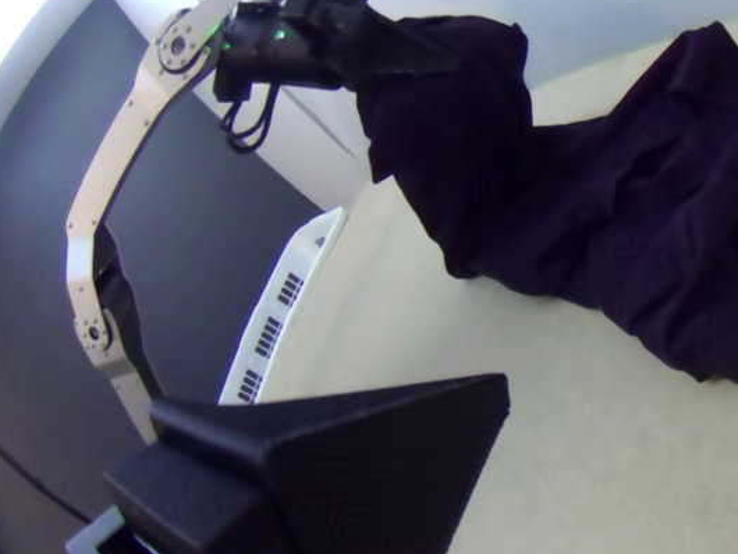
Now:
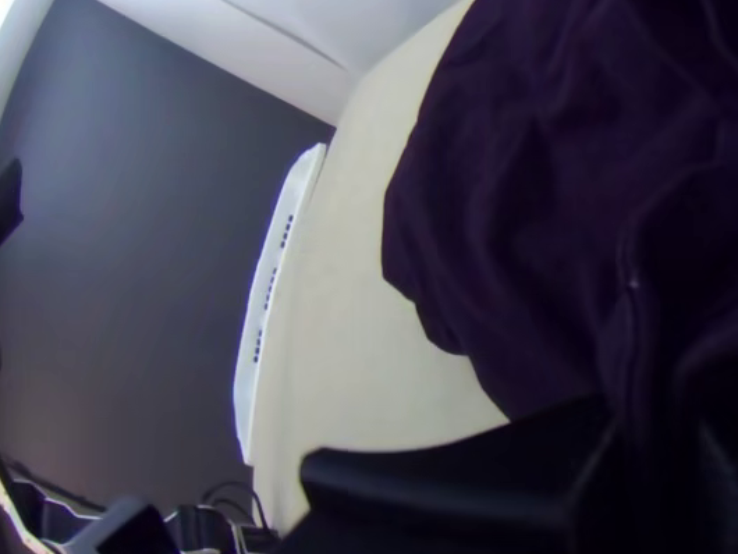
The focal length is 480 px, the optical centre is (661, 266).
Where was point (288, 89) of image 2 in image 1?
[290, 165]
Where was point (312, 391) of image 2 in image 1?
[346, 375]
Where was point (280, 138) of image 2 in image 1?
[274, 209]
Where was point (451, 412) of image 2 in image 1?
[503, 331]
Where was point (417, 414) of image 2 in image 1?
[471, 343]
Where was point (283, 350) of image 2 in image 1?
[301, 361]
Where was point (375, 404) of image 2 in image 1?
[427, 353]
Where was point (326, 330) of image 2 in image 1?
[367, 329]
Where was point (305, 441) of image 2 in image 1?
hidden
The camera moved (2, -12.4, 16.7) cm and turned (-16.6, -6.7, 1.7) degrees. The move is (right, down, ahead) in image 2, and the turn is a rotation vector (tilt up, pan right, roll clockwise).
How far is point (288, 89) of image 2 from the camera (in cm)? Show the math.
Match in image 1: (290, 165)
Lens distortion: too large to triangulate
Depth by eye ≈ 108.2 cm
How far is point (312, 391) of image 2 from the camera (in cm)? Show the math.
Match in image 1: (346, 375)
Lens distortion: too large to triangulate
Depth by eye ≈ 35.2 cm
